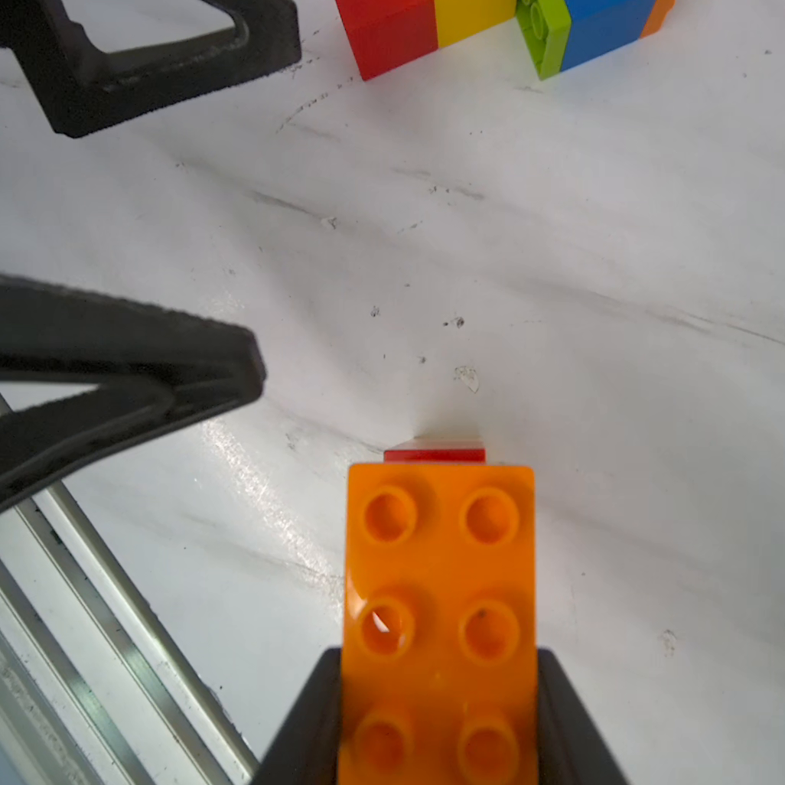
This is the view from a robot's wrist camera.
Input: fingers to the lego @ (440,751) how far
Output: 20 mm
